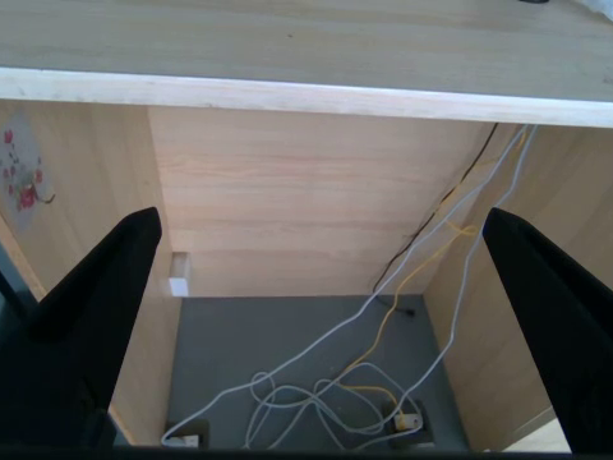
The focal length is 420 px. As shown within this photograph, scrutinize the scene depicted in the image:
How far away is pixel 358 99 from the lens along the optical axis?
231 millimetres

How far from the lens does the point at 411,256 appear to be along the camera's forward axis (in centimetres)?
116.9

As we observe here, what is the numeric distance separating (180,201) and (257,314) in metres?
0.423

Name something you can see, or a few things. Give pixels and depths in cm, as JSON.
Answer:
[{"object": "counter", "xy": [268, 51], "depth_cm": 25.3}]

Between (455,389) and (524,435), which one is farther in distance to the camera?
(455,389)

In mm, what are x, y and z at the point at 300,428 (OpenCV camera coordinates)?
(-13, 479, 1031)

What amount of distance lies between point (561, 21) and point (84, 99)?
0.370 m

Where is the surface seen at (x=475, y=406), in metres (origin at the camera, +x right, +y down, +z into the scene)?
(0.408, 0.427, 1.042)

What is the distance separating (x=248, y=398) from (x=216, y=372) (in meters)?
0.104

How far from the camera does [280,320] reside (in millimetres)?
1202

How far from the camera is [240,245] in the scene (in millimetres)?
1072

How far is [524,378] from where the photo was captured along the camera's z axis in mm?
879

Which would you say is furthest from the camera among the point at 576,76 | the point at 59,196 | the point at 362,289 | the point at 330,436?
the point at 362,289

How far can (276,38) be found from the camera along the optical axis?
27.1cm

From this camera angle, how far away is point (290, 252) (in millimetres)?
1115

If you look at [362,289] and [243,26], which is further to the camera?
[362,289]

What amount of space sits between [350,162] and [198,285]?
547 mm

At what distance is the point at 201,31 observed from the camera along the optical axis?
0.268 metres
